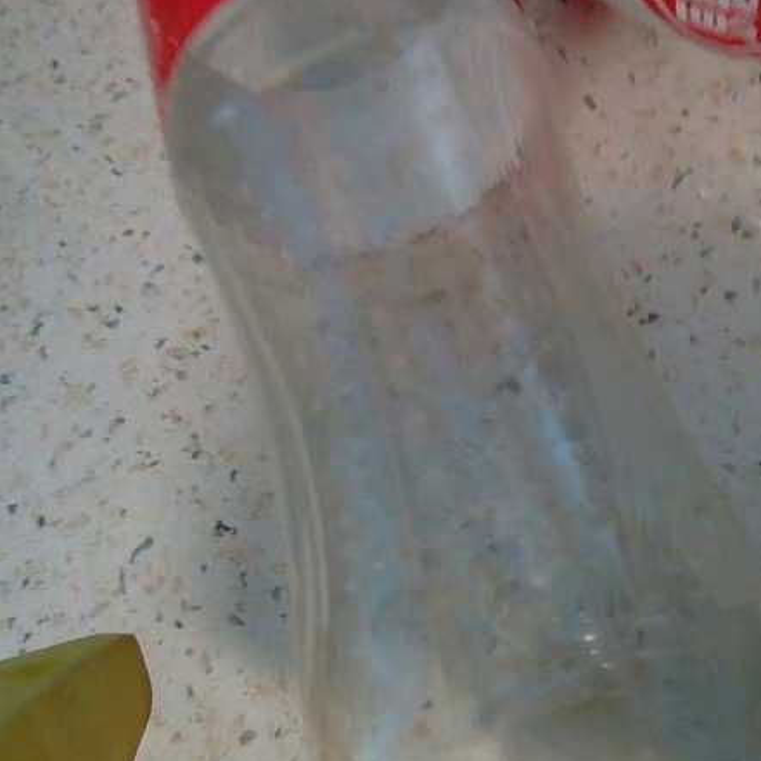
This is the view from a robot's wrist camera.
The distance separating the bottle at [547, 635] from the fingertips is 2 cm.
